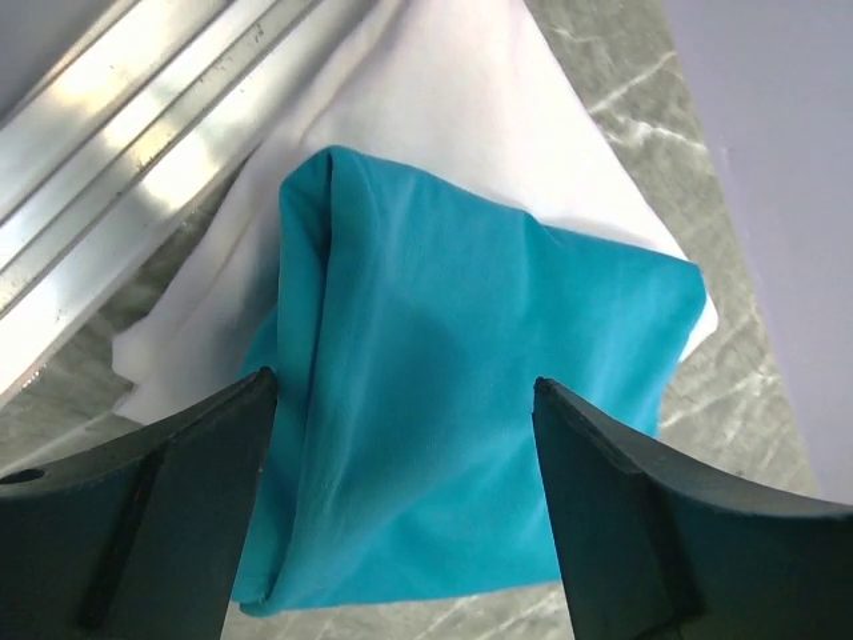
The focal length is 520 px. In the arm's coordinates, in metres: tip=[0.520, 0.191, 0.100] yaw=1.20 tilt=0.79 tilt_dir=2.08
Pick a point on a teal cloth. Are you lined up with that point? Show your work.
Teal cloth: at (431, 299)
Spot straight below the gripper: (376, 366)
Gap right in the picture ≈ 0.026 m
Gap up in the picture ≈ 0.016 m
Picture right, in the arm's axes = (cos(yaw), sin(yaw)) = (cos(1.20), sin(1.20)) = (0.362, 0.932)
Picture up, in the arm's axes = (-sin(yaw), cos(yaw)) = (-0.932, 0.362)
Move = gap right × picture right + gap up × picture up = 0.026 × (0.362, 0.932) + 0.016 × (-0.932, 0.362) = (-0.006, 0.030) m
Goal = tip + move = (0.520, 0.191) + (-0.006, 0.030) = (0.514, 0.221) m
Distance to move = √((-0.006)² + 0.030²) = 0.031 m
Lined up (within 0.02 m)? 0.031 ≥ 0.02, so no
